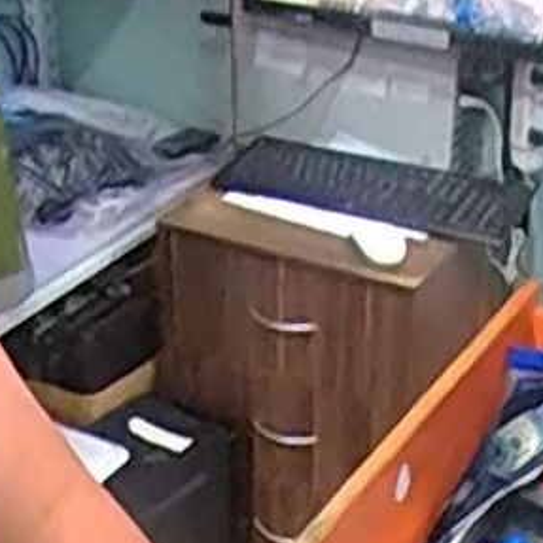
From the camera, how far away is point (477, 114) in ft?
6.178

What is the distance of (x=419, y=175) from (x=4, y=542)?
157.4cm

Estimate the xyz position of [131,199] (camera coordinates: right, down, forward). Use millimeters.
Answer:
(-217, -110, 2002)

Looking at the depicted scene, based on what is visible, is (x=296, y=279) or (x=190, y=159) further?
(x=190, y=159)

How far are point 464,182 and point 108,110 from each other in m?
0.688

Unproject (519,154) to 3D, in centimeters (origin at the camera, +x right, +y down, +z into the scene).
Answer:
(37.0, -17.4, 191.9)

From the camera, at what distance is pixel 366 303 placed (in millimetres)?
1752

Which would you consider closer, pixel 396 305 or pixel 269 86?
pixel 396 305

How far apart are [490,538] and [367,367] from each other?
0.609 m

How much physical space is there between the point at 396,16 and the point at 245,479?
0.724 m

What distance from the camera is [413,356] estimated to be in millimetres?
1729

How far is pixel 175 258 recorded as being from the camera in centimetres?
195.3

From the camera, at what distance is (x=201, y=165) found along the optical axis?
215.7 cm

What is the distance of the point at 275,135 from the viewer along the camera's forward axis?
2058 millimetres

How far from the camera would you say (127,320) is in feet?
6.606

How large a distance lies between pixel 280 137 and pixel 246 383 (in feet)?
1.352

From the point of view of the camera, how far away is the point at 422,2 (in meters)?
1.791

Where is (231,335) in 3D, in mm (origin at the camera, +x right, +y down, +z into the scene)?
(-59, 96, 1900)

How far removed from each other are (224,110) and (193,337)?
0.403m

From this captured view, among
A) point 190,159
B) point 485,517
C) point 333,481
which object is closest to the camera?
point 485,517

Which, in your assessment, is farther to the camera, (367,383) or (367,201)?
(367,201)

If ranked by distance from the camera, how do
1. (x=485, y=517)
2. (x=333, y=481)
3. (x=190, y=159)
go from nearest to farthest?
(x=485, y=517) < (x=333, y=481) < (x=190, y=159)

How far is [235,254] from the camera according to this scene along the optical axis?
1.852 metres
